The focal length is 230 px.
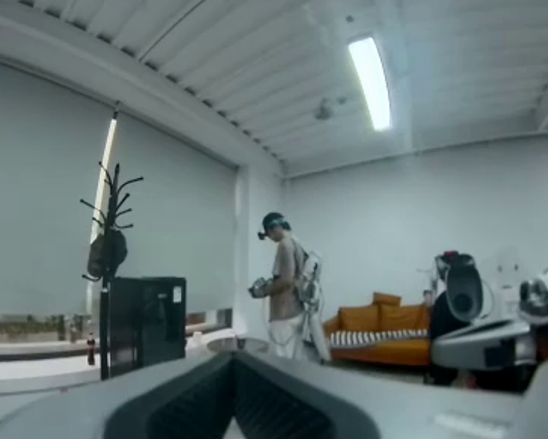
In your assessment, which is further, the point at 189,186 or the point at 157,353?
the point at 189,186

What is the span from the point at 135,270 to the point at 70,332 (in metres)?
0.719

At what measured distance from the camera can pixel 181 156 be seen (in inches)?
86.61

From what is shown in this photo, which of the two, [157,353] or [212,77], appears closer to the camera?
[157,353]

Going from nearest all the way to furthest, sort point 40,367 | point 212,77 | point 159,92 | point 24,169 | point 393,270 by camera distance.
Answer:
point 40,367 → point 24,169 → point 159,92 → point 212,77 → point 393,270

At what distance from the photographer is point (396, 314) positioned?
2.482m

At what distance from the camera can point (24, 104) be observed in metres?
0.925

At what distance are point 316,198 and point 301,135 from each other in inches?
38.72

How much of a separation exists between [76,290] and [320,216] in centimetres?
305.2

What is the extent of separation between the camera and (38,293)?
921 millimetres

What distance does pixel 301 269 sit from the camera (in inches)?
66.45

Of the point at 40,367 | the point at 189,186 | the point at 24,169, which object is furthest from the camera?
the point at 189,186

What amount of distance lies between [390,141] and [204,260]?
110.24 inches

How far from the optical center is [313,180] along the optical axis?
139.21 inches

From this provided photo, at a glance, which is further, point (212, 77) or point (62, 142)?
point (212, 77)

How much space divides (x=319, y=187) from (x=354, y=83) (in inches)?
64.82

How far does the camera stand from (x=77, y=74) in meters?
1.210

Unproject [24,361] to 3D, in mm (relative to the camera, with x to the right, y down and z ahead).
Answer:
(-1551, 915, 749)

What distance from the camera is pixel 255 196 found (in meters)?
2.978

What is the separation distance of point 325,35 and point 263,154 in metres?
1.751

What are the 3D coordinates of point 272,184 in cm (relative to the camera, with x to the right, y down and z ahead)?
(-1.5, -51.9, 343.1)

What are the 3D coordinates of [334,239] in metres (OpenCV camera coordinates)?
(0.845, 0.266, 3.218)

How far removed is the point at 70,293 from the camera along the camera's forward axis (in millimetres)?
1111
